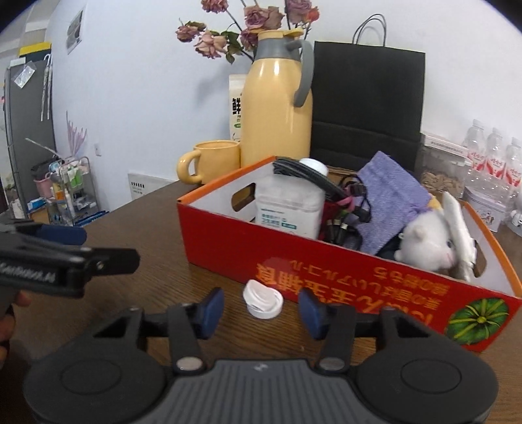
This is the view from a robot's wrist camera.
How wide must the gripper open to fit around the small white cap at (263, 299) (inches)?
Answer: I'd say 1.4in.
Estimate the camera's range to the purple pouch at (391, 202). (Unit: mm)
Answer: Close to 231mm.
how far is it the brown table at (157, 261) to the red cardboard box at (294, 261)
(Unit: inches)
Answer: About 6.4in apart.
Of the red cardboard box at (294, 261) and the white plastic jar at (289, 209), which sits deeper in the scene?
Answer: The more distant is the white plastic jar.
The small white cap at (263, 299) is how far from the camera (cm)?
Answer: It's about 18.9cm away.
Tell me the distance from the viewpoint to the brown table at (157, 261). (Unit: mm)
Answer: Close to 256mm.
